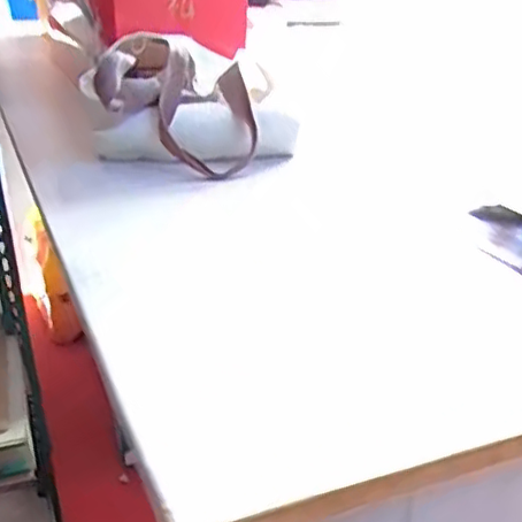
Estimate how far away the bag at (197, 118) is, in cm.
64.0
